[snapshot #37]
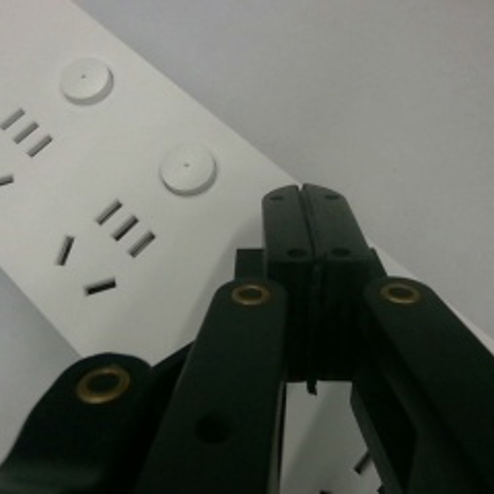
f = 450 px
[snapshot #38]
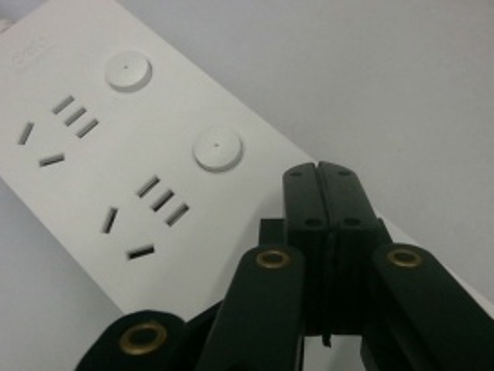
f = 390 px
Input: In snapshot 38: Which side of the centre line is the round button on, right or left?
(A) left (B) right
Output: (A) left
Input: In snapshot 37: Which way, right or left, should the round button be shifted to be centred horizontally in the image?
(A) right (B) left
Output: (A) right
